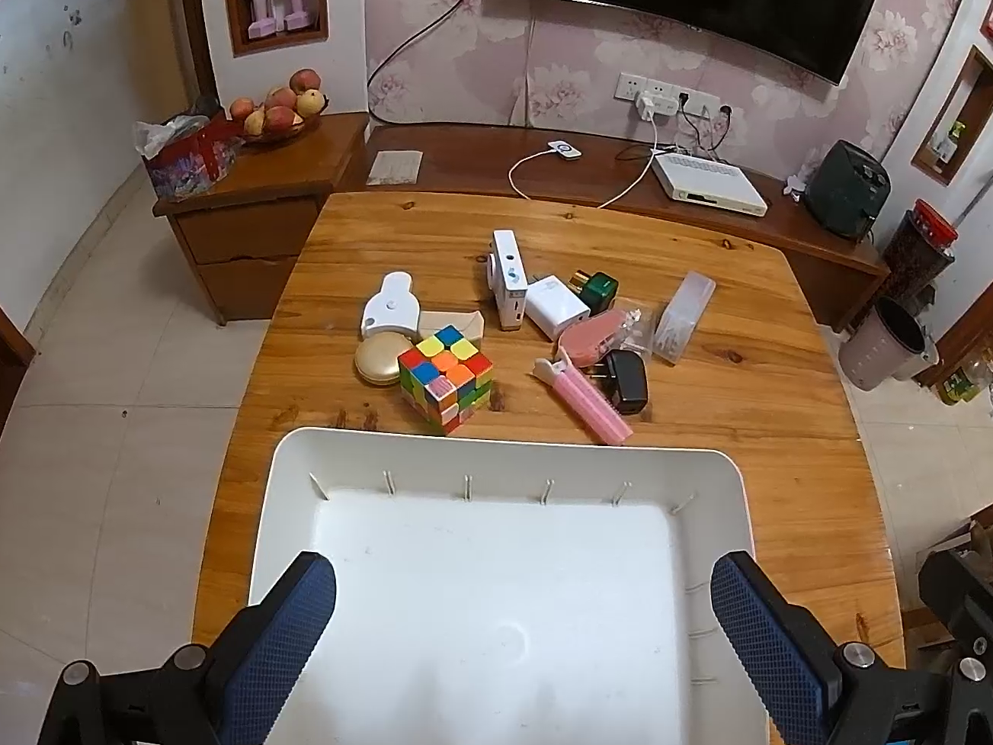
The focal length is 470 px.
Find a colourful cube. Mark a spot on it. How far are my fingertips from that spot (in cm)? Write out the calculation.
Where the fingertips would meet: pixel (518, 546), depth ≈ 13.1 cm
Colourful cube: pixel (443, 374), depth ≈ 35.2 cm
Forward = object depth − fingertip depth = 35.2 − 13.1 = 22.1 cm
Right of the fingertips ≈ -5.8 cm
Down from the fingertips ≈ -7.3 cm
Distance = √(forward² + right² + down²) = √(22.1² + (-5.8)² + (-7.3)²) = 24.0 cm
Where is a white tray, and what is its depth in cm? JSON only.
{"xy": [519, 666], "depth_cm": 30.3}
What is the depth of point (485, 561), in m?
0.34
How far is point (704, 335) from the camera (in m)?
0.48
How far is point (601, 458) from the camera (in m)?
0.32
